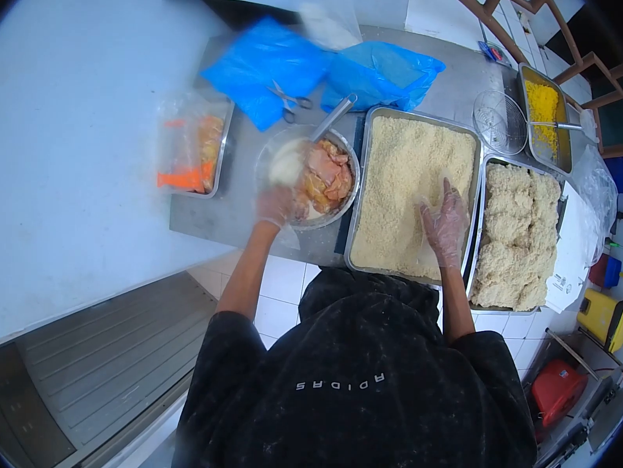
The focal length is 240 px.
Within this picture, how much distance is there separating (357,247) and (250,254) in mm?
253

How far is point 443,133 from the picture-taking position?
0.468 meters

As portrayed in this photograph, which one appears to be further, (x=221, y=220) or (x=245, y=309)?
(x=221, y=220)

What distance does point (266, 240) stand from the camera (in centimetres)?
43.7

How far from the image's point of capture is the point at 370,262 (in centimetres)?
55.1

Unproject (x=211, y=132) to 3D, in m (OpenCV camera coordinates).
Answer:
(-0.278, -0.288, 0.593)

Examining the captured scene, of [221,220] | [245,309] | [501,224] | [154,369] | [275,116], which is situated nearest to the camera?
[245,309]

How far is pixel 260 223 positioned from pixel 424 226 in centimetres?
32.7

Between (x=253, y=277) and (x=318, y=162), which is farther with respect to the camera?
(x=318, y=162)

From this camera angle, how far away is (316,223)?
1.711 ft

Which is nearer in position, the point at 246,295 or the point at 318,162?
the point at 246,295

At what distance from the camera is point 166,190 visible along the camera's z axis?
61.0 centimetres

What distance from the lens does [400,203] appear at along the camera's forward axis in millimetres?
514

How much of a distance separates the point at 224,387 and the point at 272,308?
4.209 feet

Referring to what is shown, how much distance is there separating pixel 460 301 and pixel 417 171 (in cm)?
30.1

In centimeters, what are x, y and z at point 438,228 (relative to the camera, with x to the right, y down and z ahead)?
(24.8, -1.1, 42.4)

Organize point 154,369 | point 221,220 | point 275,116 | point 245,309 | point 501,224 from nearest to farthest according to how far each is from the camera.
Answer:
point 245,309 → point 501,224 → point 275,116 → point 221,220 → point 154,369

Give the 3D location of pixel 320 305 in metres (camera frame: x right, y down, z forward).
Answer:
(0.018, 0.137, 0.453)

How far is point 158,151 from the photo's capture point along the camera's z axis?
545 millimetres

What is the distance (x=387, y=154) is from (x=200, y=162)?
19.22 inches

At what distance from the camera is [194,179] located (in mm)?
598

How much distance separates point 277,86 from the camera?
56.2 centimetres

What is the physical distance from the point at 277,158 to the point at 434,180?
37.3 cm
